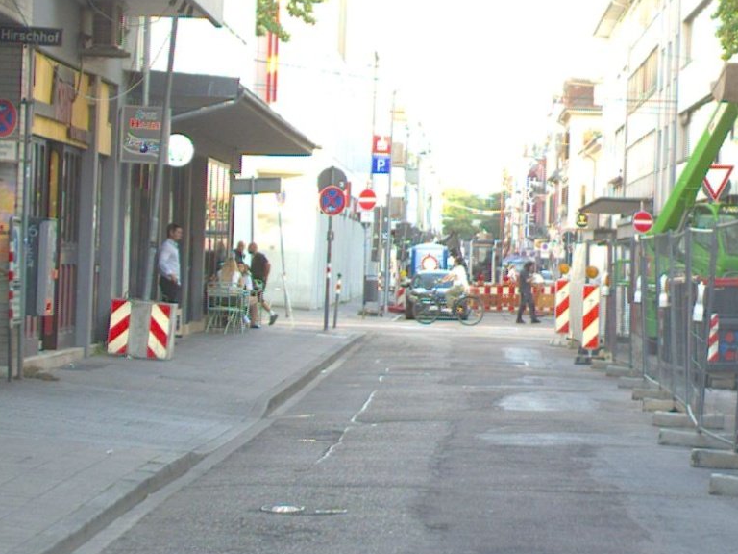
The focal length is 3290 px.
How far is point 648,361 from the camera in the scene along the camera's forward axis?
163ft

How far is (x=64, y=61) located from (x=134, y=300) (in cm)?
990

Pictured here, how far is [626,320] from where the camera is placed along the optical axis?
52.9 metres

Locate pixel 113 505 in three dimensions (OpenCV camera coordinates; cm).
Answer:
(-163, 146, 2117)

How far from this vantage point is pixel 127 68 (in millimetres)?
40066

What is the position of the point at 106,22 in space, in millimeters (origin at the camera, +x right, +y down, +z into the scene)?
(-3146, -3034, 39649)

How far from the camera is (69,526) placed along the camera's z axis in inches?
768

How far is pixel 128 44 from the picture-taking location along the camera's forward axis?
3999 cm

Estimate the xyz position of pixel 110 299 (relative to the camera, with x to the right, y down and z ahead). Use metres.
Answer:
(-3.30, 0.29, 42.14)

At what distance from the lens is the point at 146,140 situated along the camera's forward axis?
4471cm

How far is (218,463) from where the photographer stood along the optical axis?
92.5ft

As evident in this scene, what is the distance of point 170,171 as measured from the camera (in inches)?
1759

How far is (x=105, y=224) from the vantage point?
137 feet
